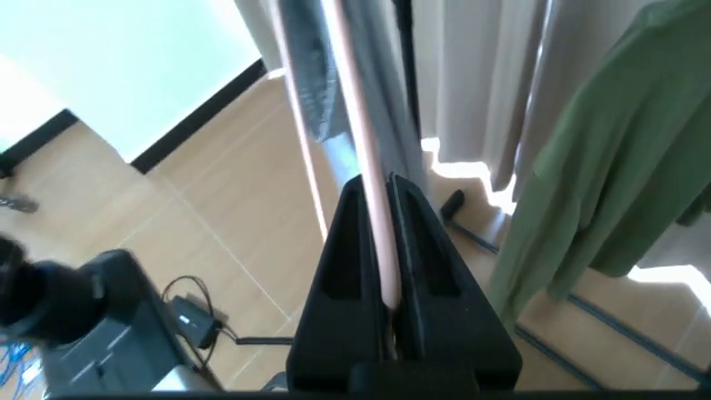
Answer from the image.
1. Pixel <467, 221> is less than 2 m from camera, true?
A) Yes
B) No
A
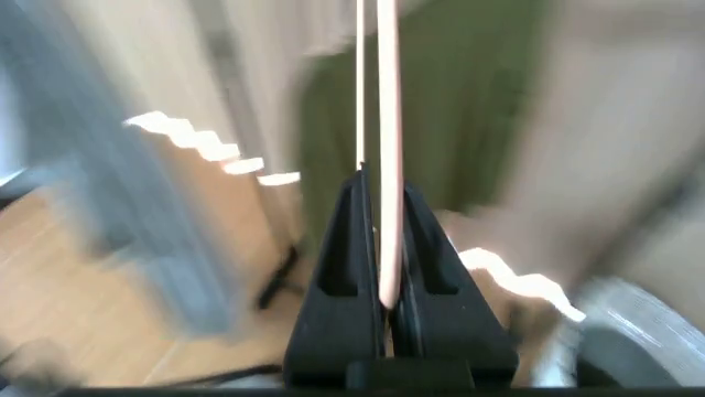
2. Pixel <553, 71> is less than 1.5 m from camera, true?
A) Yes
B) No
A
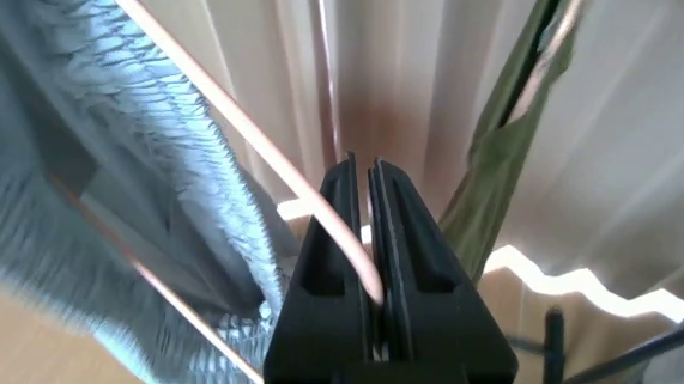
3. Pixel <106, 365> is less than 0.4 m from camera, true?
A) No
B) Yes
A
